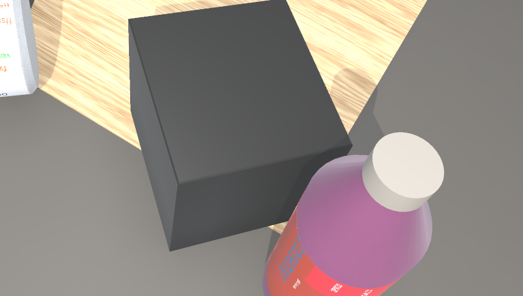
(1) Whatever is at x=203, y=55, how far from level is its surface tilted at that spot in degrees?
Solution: 0
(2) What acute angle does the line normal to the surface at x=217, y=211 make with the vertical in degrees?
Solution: 90
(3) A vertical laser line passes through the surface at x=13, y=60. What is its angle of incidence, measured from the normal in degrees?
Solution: 69
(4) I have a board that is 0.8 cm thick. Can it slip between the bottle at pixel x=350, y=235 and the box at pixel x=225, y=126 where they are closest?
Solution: Yes
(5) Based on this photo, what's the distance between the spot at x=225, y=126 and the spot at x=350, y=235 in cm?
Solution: 9.1
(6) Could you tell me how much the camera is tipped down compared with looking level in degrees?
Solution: 58
